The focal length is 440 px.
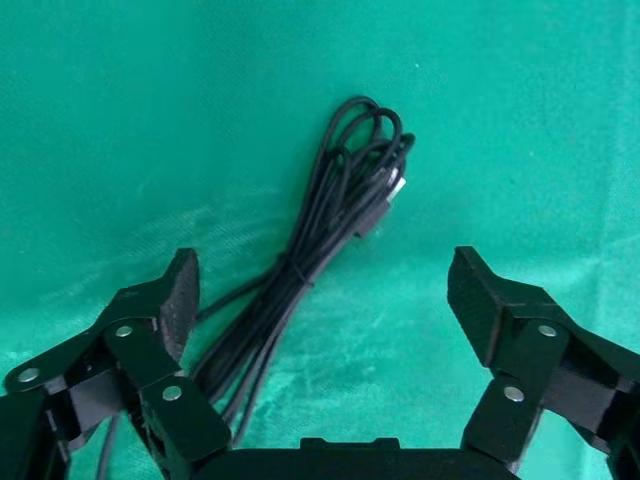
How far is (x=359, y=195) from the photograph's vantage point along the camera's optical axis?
0.17 meters

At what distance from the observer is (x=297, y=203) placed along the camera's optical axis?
0.556ft

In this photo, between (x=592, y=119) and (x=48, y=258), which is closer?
(x=48, y=258)

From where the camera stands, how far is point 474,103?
0.18m

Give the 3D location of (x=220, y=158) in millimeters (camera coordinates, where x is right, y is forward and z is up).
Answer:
(-36, 158, 30)

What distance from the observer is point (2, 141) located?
0.450ft

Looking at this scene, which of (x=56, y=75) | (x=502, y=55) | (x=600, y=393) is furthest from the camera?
(x=502, y=55)

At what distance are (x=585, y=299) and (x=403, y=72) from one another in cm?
14.1

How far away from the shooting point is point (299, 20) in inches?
6.18

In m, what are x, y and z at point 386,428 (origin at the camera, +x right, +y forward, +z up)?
(0.030, 0.200, -0.086)

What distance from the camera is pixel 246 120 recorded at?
0.16m

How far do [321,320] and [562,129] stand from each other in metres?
0.13

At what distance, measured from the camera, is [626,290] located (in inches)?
8.68

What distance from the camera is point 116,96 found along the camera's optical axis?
0.14 meters

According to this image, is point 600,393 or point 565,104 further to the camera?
point 565,104

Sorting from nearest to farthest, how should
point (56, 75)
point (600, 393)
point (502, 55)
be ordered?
1. point (600, 393)
2. point (56, 75)
3. point (502, 55)

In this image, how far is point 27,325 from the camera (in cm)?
14.9

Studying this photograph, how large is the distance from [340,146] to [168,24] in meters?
0.07

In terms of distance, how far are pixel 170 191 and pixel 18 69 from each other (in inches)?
2.38

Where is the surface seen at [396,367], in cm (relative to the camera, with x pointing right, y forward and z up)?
(3.4, 19.5, -5.7)

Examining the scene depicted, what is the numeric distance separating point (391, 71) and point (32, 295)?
155 mm

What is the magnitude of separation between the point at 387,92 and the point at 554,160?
0.08m
